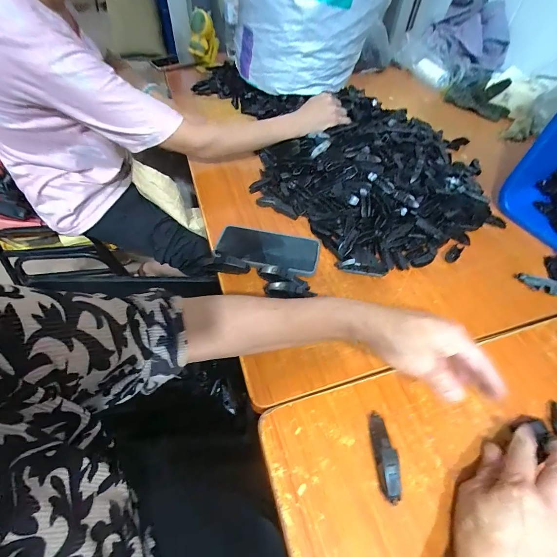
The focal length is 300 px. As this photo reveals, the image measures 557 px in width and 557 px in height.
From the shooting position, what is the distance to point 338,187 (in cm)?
55.0

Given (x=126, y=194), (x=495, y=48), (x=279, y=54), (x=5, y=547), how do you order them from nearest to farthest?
(x=5, y=547)
(x=279, y=54)
(x=126, y=194)
(x=495, y=48)

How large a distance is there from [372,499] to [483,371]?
16.5 centimetres

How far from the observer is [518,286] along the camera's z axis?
48.4 cm

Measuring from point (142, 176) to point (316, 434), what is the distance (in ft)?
2.177

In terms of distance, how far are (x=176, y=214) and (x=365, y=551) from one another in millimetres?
705

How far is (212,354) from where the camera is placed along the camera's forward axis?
0.334 meters

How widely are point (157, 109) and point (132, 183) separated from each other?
26.4cm

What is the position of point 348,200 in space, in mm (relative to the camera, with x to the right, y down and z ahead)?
(123, -136, 531)

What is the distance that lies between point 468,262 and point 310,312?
35.4cm

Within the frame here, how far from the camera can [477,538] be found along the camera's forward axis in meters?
0.256

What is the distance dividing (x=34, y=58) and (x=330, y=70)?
0.573 m

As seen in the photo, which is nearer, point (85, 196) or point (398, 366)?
point (398, 366)

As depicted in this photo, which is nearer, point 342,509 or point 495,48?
point 342,509

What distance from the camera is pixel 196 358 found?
335 mm

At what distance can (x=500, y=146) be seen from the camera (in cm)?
79.2

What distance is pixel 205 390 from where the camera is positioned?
0.772 metres

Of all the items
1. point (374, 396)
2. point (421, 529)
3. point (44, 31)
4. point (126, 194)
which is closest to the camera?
point (421, 529)

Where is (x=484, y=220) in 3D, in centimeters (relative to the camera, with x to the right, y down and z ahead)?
(38.8, -11.0, 57.2)

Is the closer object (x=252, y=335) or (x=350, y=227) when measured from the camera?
(x=252, y=335)

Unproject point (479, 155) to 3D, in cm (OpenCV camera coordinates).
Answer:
(50.4, -30.8, 76.0)

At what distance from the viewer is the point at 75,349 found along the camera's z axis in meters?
0.220

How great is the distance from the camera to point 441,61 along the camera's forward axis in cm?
102.8
